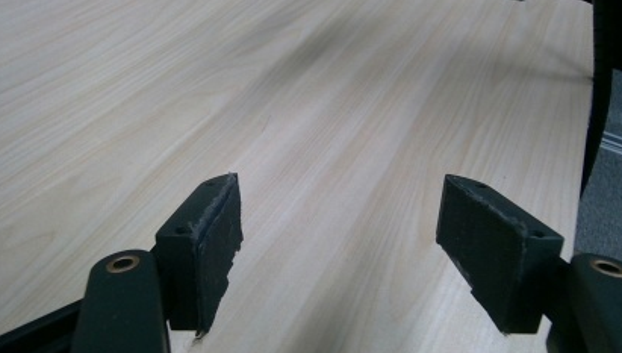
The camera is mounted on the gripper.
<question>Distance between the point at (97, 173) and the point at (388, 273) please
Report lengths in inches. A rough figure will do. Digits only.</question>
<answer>7</answer>
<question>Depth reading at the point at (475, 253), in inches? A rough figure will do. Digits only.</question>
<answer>3</answer>
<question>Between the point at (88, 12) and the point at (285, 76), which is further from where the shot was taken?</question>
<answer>point at (88, 12)</answer>
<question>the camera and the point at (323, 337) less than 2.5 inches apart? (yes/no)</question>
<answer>No.</answer>
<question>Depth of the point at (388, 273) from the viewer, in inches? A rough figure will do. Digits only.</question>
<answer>6</answer>
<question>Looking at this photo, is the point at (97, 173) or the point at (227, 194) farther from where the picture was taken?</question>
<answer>point at (97, 173)</answer>
